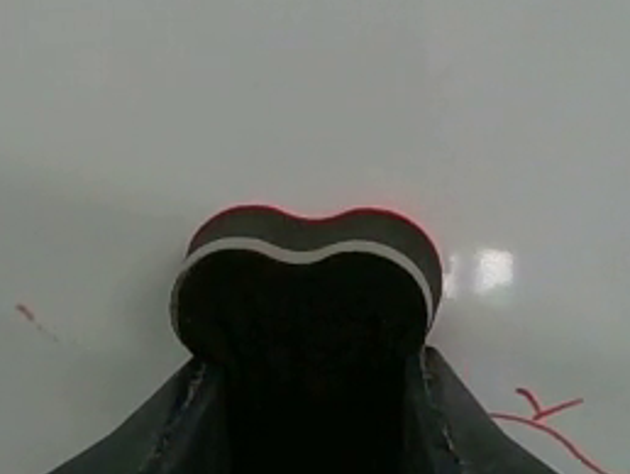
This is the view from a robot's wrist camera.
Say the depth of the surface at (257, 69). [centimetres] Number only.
15.7
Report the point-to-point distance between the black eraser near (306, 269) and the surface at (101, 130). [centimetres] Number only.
4.6
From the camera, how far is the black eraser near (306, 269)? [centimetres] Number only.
13.6
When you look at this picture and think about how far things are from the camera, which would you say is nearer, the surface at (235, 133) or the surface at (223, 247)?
surface at (223, 247)
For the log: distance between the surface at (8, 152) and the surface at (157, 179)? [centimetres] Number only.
2.4
